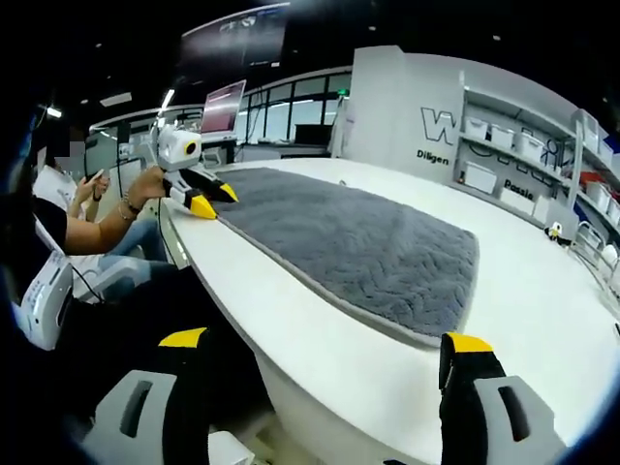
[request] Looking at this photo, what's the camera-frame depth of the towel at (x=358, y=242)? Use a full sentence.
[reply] The z-distance from the camera to the towel at (x=358, y=242) is 25.2 centimetres.
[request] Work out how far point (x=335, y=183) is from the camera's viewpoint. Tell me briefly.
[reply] Measured from the camera, point (x=335, y=183) is 57.3 centimetres away.
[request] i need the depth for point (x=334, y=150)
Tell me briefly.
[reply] Along the camera's viewing axis, point (x=334, y=150) is 274.9 centimetres out.
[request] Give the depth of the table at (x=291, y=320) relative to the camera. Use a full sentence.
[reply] From the lens, the table at (x=291, y=320) is about 14.4 centimetres away.
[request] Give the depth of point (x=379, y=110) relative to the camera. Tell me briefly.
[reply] Point (x=379, y=110) appears at a camera distance of 244.7 centimetres.
